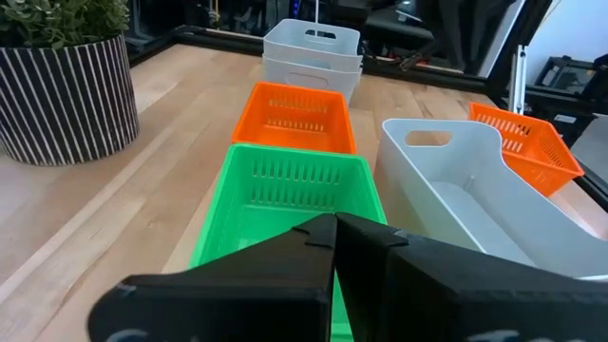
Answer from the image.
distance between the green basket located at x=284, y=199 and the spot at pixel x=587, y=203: 16.0 in
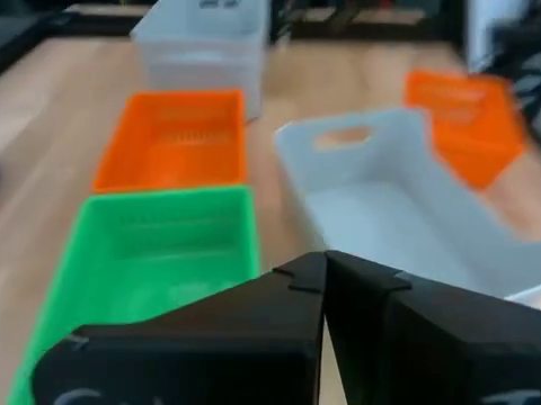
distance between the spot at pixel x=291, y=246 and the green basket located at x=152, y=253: 4.6 in
